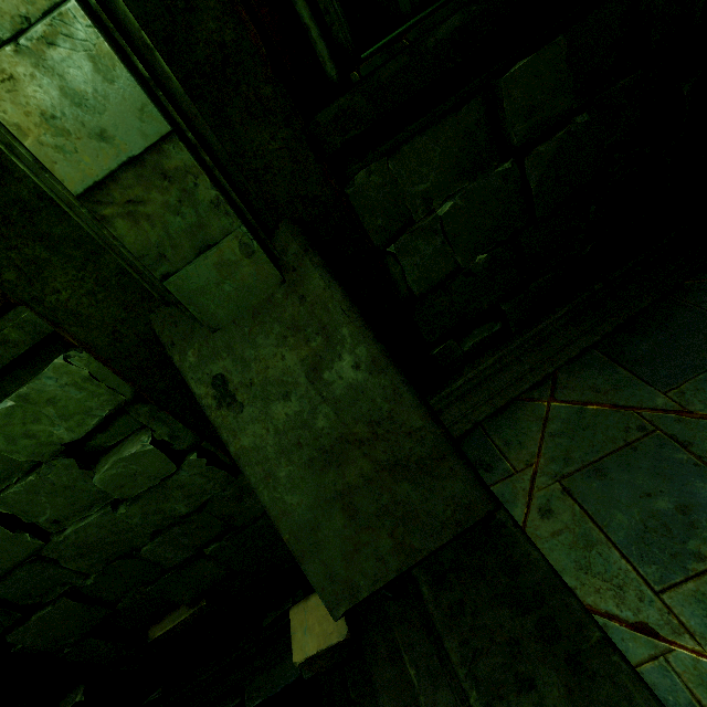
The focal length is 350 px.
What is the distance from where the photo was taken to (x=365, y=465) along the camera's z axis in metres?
1.70

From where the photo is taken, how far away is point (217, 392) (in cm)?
179

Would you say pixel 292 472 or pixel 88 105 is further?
pixel 292 472

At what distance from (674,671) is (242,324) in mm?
2417

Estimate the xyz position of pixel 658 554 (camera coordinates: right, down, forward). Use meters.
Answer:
(1.49, 0.98, 1.72)

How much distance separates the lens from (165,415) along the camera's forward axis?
226cm

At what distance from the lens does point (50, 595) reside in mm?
2654

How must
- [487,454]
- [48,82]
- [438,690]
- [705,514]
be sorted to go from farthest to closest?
[487,454] → [438,690] → [705,514] → [48,82]

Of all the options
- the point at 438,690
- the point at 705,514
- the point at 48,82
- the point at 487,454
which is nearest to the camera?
the point at 48,82

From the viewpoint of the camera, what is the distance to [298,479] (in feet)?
5.63

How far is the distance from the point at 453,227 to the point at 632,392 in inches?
62.4

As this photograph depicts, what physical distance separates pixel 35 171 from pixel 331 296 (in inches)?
52.0

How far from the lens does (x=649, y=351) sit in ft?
7.98

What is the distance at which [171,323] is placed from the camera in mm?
1841

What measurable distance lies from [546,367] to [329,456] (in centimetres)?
189

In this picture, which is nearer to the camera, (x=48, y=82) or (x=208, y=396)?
(x=48, y=82)

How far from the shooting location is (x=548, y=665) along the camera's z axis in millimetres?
1636

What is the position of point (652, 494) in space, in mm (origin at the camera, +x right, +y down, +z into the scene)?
(1599, 754, 1892)

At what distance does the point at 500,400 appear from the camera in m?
2.68

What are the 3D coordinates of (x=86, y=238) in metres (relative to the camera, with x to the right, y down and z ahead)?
(-1.22, -0.53, 1.62)

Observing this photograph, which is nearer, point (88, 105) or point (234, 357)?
point (88, 105)

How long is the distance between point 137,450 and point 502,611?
2285 millimetres

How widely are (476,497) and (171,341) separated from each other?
1.69m
